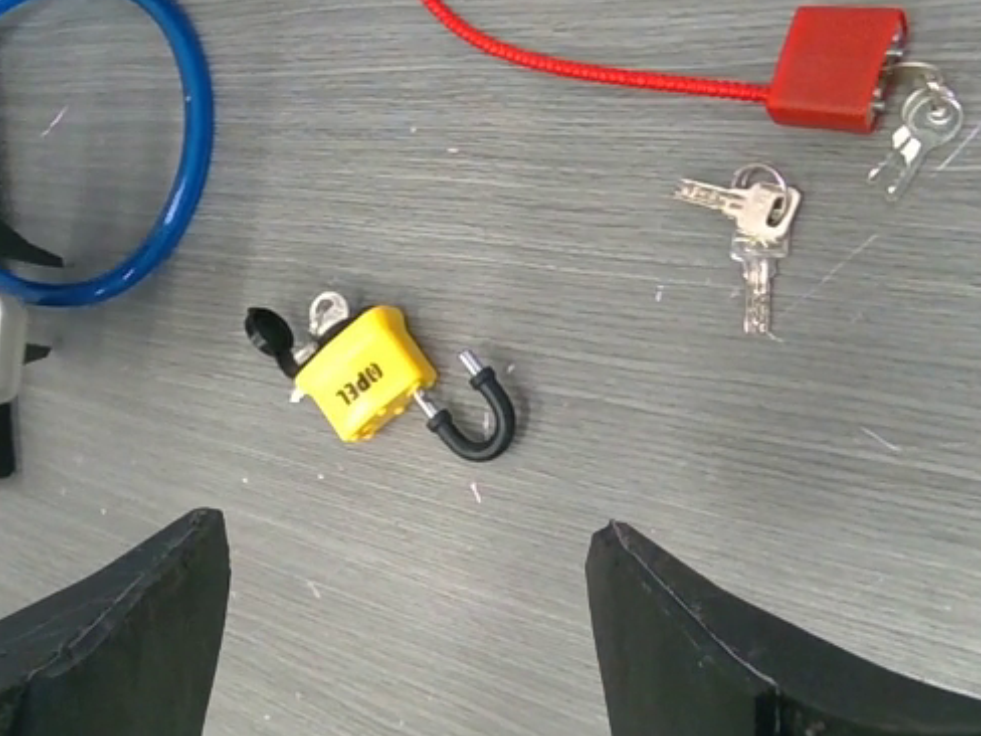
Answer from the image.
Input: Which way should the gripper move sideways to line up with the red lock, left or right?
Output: right
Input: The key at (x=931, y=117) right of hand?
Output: yes
